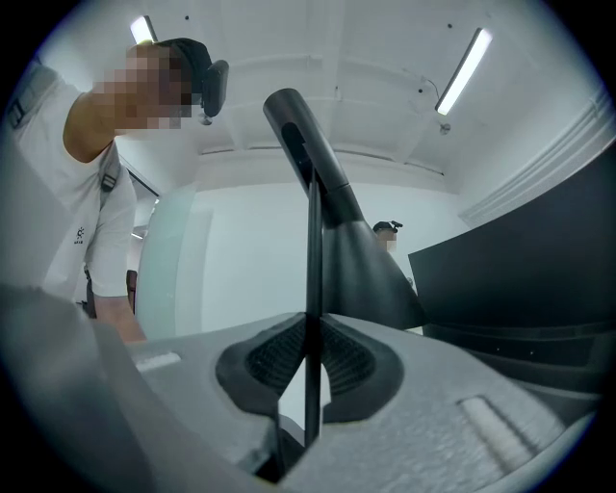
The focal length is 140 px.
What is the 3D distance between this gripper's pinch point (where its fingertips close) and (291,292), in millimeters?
1451

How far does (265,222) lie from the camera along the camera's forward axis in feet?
5.657

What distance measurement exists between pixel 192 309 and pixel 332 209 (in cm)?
203.1

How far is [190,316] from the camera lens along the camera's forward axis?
4.387ft

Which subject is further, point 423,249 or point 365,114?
point 365,114

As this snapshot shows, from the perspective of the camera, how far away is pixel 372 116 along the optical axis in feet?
5.845

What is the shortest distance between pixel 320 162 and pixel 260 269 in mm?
1562

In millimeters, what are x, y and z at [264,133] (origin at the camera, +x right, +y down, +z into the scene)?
(-817, -1998, 2187)

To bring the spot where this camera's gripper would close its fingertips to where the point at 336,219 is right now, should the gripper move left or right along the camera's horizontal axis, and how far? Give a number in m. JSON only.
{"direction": "right", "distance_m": 0.033}

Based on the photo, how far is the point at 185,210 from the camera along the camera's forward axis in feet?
4.478

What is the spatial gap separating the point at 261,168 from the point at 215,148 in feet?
4.217

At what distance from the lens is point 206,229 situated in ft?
5.550

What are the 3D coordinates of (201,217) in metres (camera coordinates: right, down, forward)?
(-1.515, -0.381, 1.753)

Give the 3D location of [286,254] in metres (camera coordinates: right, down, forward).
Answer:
(-0.258, 0.116, 1.598)

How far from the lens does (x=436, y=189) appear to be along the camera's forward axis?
2.226 m

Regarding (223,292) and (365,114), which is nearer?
(223,292)

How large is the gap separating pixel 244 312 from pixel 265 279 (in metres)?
0.420

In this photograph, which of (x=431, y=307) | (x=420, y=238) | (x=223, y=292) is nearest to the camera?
(x=431, y=307)

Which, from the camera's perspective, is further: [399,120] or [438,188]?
[438,188]

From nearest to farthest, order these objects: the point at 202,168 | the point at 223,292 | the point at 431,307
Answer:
1. the point at 431,307
2. the point at 223,292
3. the point at 202,168

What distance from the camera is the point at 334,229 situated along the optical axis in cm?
13.8

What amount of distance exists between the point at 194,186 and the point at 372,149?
3.006 meters

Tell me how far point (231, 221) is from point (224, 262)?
527 mm

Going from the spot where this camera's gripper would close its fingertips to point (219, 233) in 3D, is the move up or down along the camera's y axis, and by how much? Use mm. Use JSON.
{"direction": "up", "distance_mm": 189}

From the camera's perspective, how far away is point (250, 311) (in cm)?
140.2

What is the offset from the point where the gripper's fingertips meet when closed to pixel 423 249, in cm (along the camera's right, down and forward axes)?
(35.0, -3.6, 26.9)

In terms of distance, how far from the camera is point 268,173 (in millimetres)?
2167
